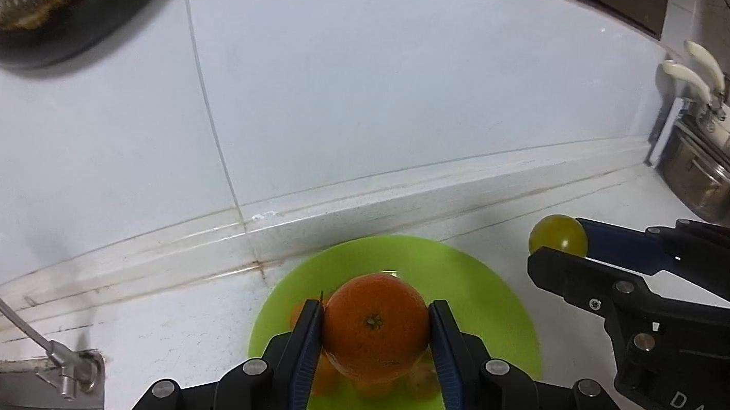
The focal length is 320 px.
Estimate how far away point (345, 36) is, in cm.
18.8
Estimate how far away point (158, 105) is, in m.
0.168
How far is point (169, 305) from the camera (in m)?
0.249
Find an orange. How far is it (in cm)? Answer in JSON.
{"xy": [374, 327], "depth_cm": 9.4}
